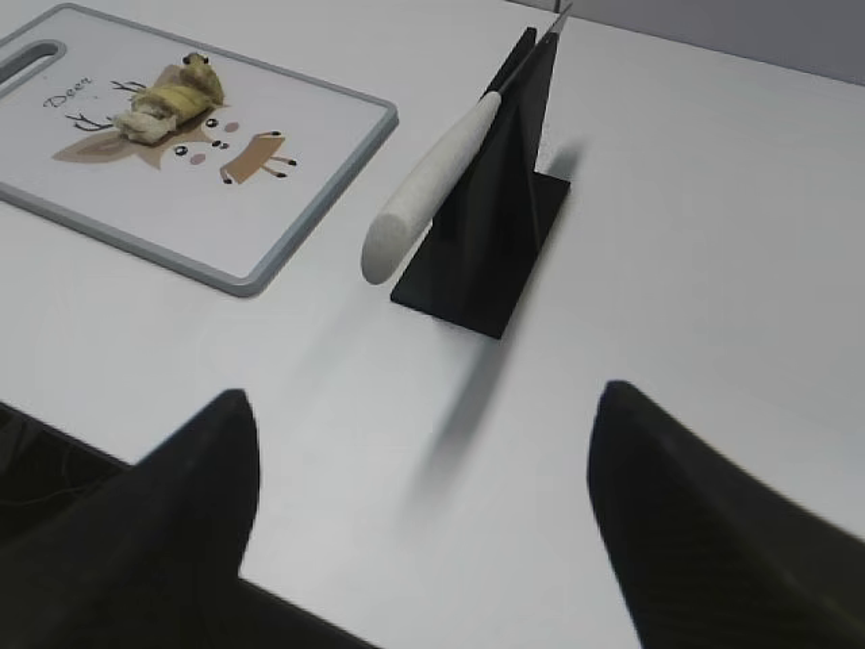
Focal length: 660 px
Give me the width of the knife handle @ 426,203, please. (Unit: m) 0.021 meters.
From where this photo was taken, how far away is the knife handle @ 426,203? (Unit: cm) 29.2 centimeters.
